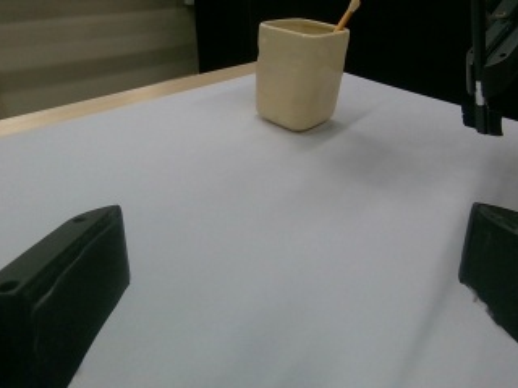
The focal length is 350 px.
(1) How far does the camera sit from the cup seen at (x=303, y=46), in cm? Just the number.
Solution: 35.6
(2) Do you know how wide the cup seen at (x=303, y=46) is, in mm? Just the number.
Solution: 97
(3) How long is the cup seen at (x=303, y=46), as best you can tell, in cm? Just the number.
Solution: 13.8
